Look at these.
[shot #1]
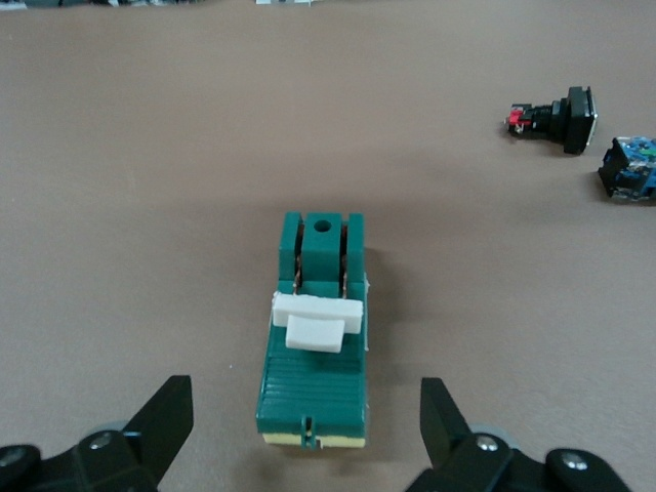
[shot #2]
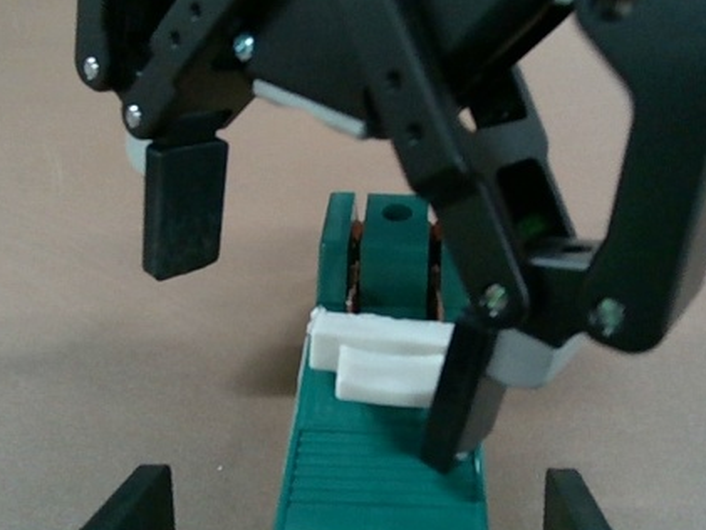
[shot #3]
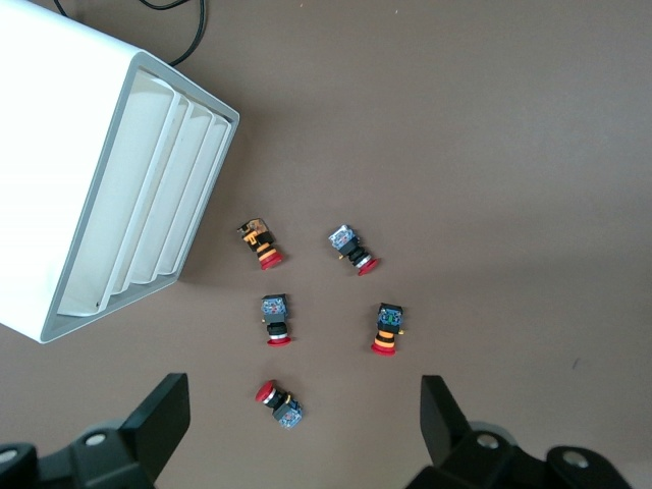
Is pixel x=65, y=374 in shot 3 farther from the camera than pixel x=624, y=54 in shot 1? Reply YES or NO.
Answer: YES.
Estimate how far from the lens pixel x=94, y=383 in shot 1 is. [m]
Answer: 0.193m.
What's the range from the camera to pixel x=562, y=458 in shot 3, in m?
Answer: 0.096m.
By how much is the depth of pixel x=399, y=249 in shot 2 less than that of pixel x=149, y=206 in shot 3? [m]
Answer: 0.281m.
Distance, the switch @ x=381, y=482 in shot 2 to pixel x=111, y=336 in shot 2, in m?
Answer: 0.119m.
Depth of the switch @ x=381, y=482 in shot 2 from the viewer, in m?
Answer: 0.135m.
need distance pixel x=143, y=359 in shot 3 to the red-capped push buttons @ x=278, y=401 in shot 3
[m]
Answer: 0.243m.
